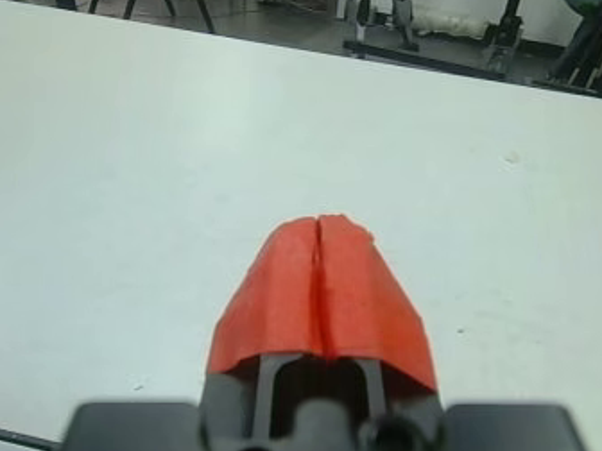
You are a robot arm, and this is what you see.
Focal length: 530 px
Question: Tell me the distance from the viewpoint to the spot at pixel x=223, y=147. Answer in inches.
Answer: 16.2

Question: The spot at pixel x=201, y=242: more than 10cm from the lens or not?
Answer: yes

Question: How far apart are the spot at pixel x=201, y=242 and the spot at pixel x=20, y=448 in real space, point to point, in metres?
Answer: 0.157

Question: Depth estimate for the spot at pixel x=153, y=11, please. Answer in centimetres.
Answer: 301.7

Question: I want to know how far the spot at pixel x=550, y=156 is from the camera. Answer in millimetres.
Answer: 445

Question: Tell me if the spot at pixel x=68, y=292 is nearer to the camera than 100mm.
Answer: no

